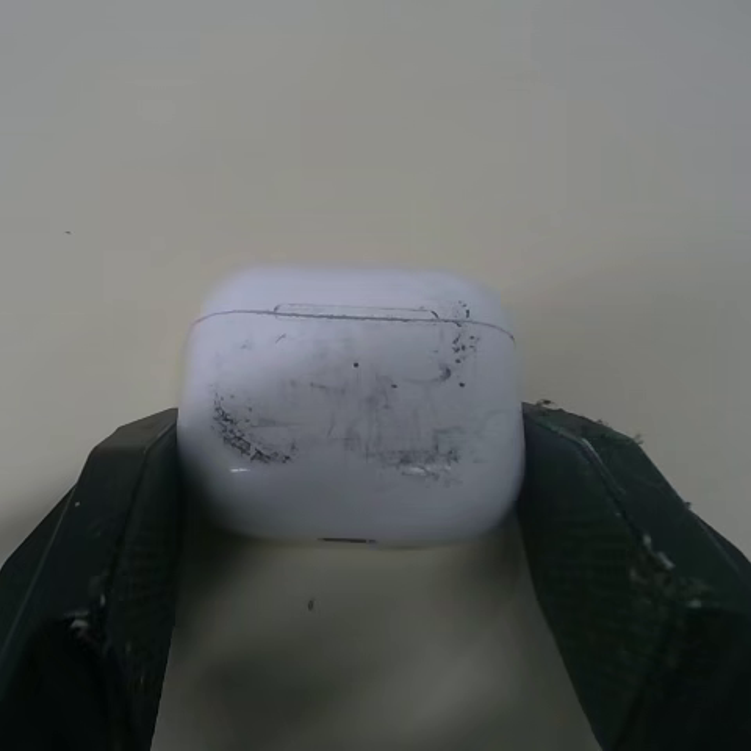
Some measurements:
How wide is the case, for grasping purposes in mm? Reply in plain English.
Around 48 millimetres, I'd say.

